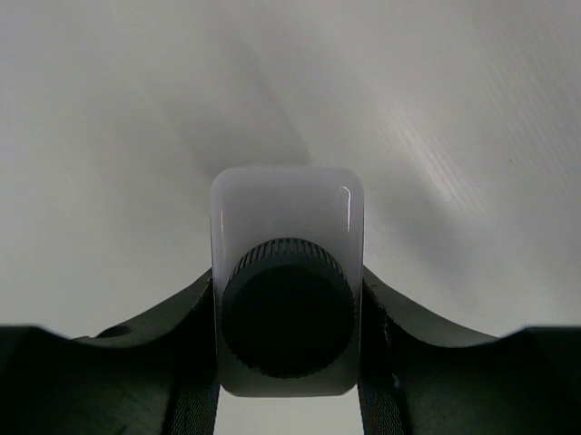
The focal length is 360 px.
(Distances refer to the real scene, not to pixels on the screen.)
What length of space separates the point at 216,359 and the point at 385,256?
18.2cm

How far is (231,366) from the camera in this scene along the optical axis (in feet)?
0.362

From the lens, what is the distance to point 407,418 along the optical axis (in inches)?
2.81

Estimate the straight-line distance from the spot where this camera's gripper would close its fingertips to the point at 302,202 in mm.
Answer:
52

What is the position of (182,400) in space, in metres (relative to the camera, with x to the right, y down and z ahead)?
(-0.024, 0.040, 0.078)

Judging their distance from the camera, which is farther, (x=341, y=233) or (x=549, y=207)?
(x=549, y=207)

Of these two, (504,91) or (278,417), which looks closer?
(504,91)

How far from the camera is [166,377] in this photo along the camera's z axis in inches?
2.70

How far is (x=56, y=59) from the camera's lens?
0.773ft

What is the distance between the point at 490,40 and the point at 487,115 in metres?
0.049

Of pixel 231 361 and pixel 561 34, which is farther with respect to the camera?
pixel 561 34

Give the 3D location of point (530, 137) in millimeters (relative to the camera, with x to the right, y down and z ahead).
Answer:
(170, -60, 251)

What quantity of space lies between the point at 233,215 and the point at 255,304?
0.028 meters

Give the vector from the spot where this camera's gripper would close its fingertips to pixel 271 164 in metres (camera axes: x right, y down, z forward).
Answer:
(-0.014, -0.057, 0.103)

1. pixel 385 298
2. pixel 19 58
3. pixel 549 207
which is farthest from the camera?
pixel 549 207

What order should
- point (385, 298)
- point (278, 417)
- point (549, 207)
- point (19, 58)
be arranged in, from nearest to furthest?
1. point (385, 298)
2. point (19, 58)
3. point (549, 207)
4. point (278, 417)

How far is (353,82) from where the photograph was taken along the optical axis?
242 mm

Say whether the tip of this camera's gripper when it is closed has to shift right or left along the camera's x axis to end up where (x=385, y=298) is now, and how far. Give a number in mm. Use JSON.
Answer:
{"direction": "right", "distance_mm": 27}

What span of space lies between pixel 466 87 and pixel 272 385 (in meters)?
0.233

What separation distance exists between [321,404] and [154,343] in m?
0.267

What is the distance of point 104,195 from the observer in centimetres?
25.4

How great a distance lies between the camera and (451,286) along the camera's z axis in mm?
273

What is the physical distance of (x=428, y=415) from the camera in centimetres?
6.2

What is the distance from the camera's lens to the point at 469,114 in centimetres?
24.8

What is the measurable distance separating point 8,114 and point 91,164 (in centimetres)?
6.3

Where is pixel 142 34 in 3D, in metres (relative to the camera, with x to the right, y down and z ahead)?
(-0.101, -0.124, 0.234)

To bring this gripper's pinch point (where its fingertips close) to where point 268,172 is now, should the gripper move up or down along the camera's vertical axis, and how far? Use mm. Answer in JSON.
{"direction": "up", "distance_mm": 32}
